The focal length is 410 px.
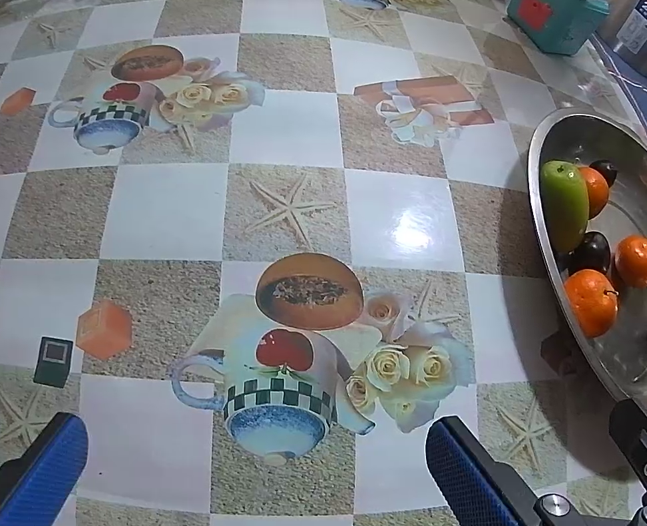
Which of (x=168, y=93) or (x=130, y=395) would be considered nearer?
(x=130, y=395)

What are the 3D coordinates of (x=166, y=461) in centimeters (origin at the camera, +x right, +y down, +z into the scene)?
(-7.0, 9.1, 16.2)

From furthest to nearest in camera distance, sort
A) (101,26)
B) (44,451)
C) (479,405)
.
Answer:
(101,26) → (479,405) → (44,451)

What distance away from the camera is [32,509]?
5.9cm

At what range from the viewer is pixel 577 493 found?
0.185 metres

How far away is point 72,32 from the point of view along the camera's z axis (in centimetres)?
26.0

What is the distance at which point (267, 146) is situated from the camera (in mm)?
237

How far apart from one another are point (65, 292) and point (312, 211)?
0.142 metres

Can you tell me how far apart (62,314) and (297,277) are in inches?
4.92

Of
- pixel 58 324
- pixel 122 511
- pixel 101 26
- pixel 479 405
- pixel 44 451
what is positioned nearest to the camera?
pixel 44 451

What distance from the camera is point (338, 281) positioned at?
21.1 cm

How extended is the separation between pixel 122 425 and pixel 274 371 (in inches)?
3.08

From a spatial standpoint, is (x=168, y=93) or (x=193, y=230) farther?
(x=168, y=93)

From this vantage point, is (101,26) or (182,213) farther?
(101,26)

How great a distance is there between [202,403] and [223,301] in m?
0.052

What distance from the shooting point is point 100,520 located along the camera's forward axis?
0.471 feet

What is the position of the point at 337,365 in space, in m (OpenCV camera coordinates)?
(0.007, 0.049, 0.194)

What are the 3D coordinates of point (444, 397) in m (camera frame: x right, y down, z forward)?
(0.064, 0.067, 0.196)

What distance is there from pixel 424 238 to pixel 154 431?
176mm

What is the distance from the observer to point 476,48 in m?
0.314

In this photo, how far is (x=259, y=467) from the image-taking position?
169 millimetres

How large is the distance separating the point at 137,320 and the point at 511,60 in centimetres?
37.2

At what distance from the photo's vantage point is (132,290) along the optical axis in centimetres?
19.1
